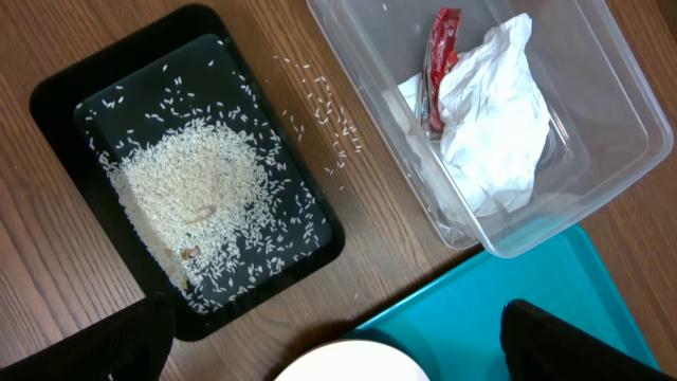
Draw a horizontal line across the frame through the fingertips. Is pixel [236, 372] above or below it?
below
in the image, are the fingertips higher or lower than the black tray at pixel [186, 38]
lower
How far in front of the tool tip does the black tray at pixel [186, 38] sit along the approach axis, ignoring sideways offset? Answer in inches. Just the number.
11.9
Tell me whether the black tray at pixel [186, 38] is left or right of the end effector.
left
